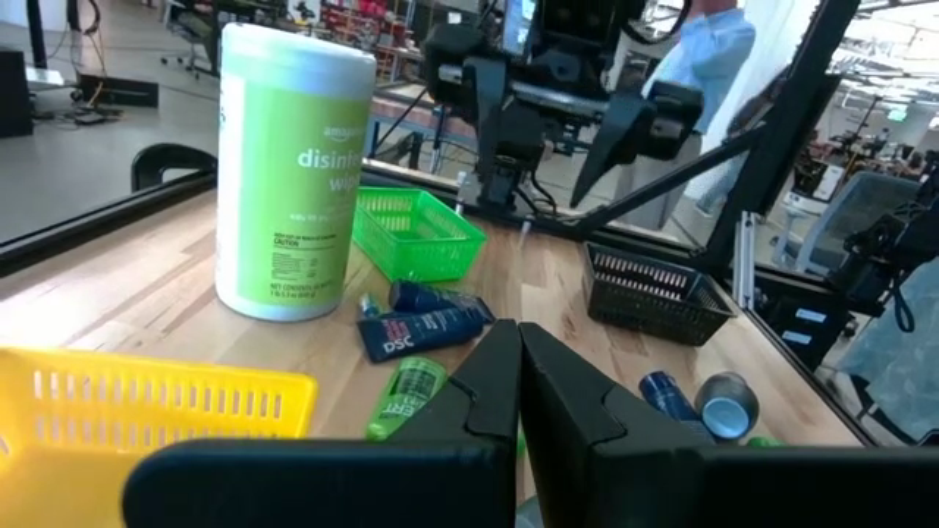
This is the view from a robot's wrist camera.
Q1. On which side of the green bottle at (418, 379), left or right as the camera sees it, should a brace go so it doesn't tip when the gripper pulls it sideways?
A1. right

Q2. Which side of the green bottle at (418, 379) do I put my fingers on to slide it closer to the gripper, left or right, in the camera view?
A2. left

